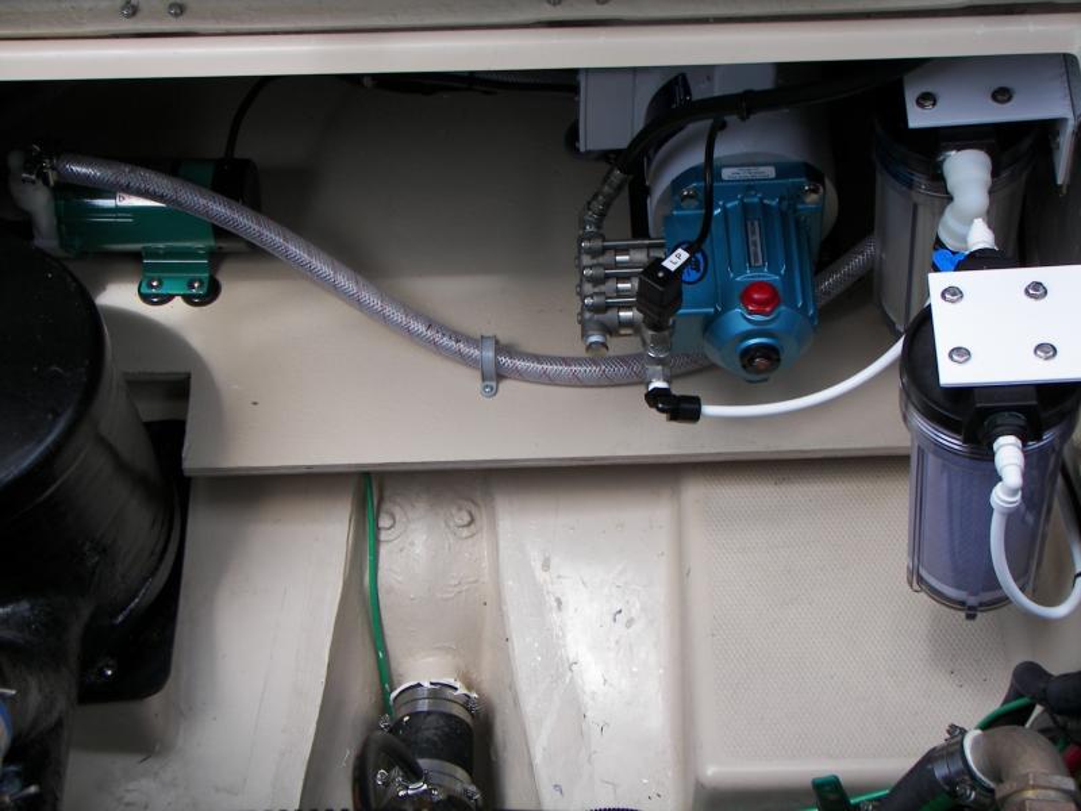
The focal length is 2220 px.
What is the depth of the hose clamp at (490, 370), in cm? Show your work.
Opposite edges: (487, 335), (489, 397)
Actual size ≈ 5.6 cm
Size in the image = √((489 − 487)² + (397 − 335)²) = 62 px
Depth = focal length × actual size ÷ size in the image = 2220 × 5.6 ÷ 62 = 200.5 cm
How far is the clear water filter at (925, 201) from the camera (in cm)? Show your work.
Opposite edges: (897, 115), (897, 332)
Actual size ≈ 17.5 cm
Size in the image = 332 − 115 = 217 px
Depth = focal length × actual size ÷ size in the image = 2220 × 17.5 ÷ 217 = 179.0 cm
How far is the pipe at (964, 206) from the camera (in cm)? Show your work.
Opposite edges: (968, 148), (961, 252)
Actual size ≈ 7.8 cm
Size in the image = √((968 − 961)² + (252 − 148)²) = 104 px
Depth = focal length × actual size ÷ size in the image = 2220 × 7.8 ÷ 104 = 166.5 cm
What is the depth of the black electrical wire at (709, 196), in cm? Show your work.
Opposite edges: (719, 118), (697, 253)
Actual size ≈ 11.5 cm
Size in the image = √((719 − 697)² + (253 − 118)²) = 137 px
Depth = focal length × actual size ÷ size in the image = 2220 × 11.5 ÷ 137 = 186.4 cm
